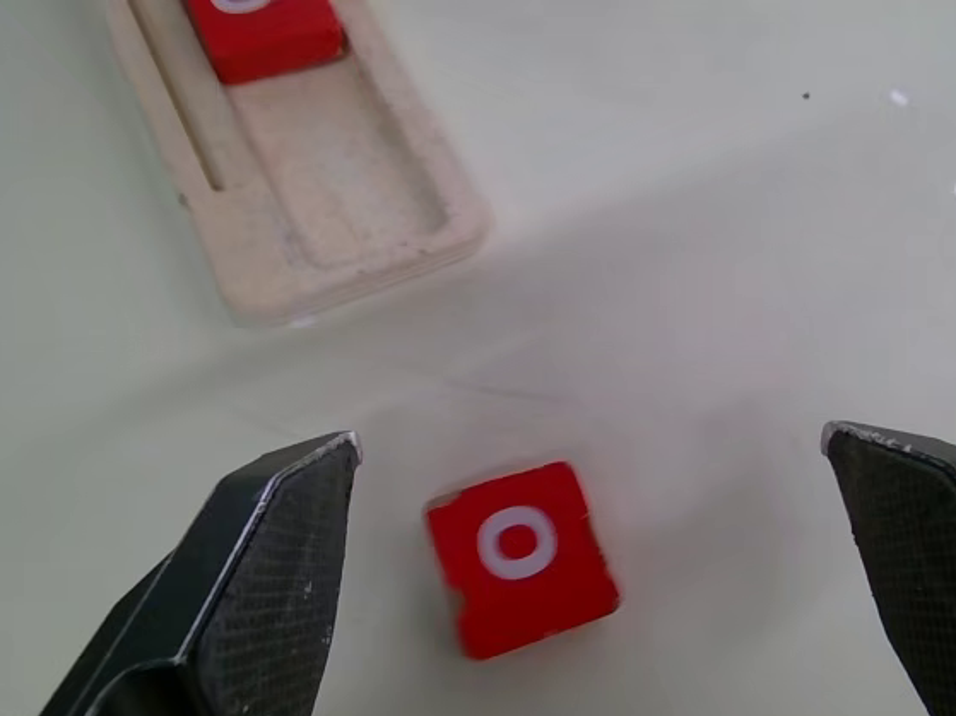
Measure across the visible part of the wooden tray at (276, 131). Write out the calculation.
True size: about 6.3 cm
Endpoints: (173, 177), (408, 75)
Apparent size = sqrt((408 - 173)^2 + (177 - 75)^2) = 256 px
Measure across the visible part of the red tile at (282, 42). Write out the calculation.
True size: about 3.4 cm
Endpoints: (200, 42), (346, 42)
Apparent size = 346 - 200 = 146 px
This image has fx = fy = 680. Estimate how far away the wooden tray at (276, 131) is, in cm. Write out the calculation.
Depth = focal length * true size / apparent size = 680 * 6.3 / 256 = 16.7 cm
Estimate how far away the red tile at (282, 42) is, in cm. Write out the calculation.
Depth = focal length * true size / apparent size = 680 * 3.4 / 146 = 15.8 cm
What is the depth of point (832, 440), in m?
0.10
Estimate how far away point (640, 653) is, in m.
0.12
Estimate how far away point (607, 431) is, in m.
0.14
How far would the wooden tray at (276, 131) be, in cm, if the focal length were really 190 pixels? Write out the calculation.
Depth = focal length * true size / apparent size = 190 * 6.3 / 256 = 4.7 cm
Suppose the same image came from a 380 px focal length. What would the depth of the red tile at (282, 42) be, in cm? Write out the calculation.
Depth = focal length * true size / apparent size = 380 * 3.4 / 146 = 8.8 cm
